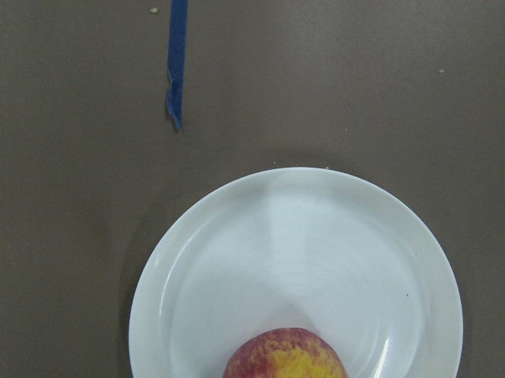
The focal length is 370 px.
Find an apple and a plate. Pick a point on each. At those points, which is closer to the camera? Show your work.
Apple: at (286, 356), depth ≈ 17.8 cm
Plate: at (315, 237), depth ≈ 20.5 cm
Compare the depths: 17.8 < 20.5
Closer: apple
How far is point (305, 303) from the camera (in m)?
0.205
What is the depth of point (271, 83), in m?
0.206
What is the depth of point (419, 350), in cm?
20.6
